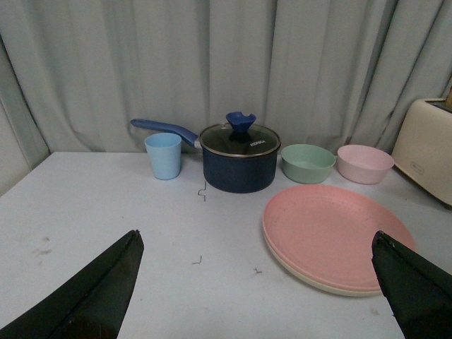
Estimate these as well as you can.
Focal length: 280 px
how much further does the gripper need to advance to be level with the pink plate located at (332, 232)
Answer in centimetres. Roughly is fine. 28
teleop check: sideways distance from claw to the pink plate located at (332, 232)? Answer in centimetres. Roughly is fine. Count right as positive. 17
